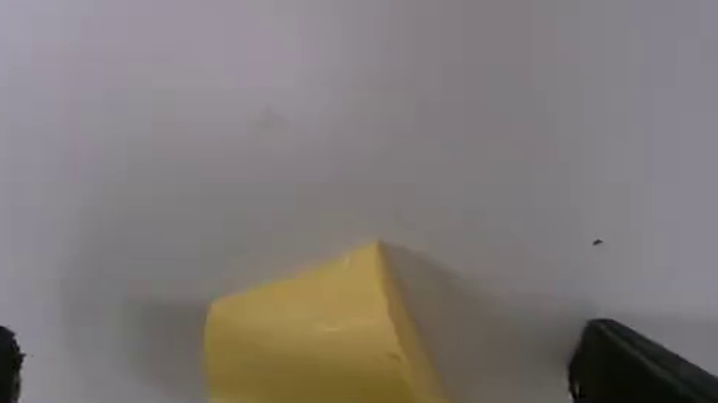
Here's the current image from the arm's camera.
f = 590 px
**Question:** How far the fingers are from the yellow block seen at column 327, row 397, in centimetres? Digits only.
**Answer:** 1.1

